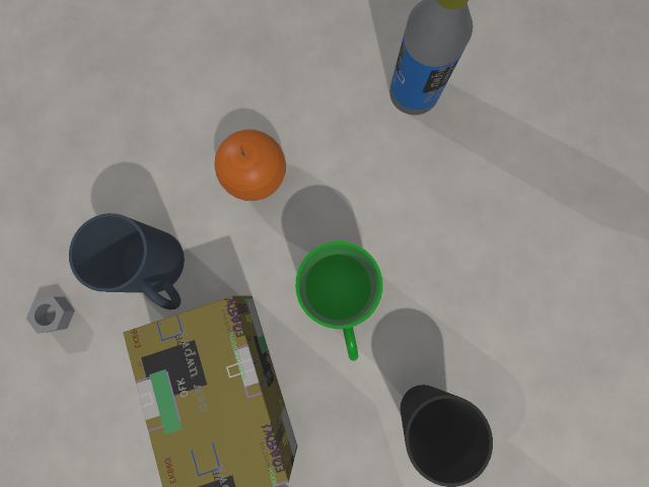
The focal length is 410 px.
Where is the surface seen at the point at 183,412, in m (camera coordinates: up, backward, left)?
(-0.158, -0.386, 0.132)

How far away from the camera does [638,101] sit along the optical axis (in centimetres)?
51.1

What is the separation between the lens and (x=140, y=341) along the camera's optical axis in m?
0.395

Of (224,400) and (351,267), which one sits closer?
(224,400)

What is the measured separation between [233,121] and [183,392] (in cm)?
32.3

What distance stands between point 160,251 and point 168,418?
0.164 meters

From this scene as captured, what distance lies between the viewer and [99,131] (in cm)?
52.3

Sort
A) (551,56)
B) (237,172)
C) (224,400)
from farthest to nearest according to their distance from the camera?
1. (551,56)
2. (237,172)
3. (224,400)

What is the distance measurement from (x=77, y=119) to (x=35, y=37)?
0.131 meters

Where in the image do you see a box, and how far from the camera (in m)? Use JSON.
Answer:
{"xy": [212, 398], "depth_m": 0.387}

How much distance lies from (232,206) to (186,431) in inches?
9.95

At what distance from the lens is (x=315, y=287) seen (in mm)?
487

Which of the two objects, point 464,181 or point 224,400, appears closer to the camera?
point 224,400

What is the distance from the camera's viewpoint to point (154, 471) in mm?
468

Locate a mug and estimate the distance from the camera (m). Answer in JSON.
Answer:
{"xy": [340, 288], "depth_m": 0.486}

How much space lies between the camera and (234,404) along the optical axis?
0.385 metres

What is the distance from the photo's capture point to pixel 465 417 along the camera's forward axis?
41.3 centimetres

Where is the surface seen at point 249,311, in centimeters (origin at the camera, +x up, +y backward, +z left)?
(-7.5, -44.9, 8.1)

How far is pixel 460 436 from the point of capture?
0.419 meters

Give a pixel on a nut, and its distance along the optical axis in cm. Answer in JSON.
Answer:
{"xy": [41, 310], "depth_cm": 48.4}
